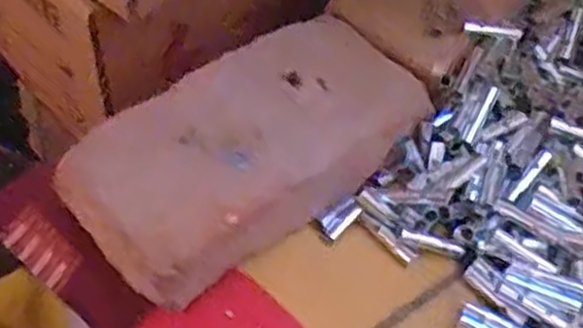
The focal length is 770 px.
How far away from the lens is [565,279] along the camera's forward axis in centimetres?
46.9

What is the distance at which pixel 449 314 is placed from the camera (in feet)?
1.50

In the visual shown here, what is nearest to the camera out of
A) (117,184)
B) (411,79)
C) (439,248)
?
(117,184)

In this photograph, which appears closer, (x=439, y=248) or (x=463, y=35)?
(x=439, y=248)

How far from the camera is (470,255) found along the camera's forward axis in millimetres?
483

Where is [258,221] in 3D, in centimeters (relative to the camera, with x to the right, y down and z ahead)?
(-1.9, 3.3, 43.9)

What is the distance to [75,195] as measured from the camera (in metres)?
0.44

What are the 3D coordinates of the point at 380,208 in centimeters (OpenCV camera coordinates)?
(5.5, 2.8, 48.5)

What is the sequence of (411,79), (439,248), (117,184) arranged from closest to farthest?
(117,184) < (439,248) < (411,79)

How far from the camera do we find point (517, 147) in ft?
1.68

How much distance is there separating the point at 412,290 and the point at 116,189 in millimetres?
187

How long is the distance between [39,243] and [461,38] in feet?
1.03

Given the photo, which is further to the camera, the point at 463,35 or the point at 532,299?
the point at 463,35

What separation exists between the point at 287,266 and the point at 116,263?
0.11 metres

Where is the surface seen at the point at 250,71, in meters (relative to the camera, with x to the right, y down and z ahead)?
(-0.026, -0.059, 0.491)

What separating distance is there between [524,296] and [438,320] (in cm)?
5.2

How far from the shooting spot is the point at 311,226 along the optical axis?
0.49 metres

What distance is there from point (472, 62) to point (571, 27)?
10.6 centimetres

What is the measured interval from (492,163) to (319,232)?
0.12 meters

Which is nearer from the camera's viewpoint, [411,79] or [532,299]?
[532,299]

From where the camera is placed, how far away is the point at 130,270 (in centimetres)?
43.3

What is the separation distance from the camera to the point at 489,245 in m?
0.48

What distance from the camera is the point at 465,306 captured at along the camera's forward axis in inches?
18.05
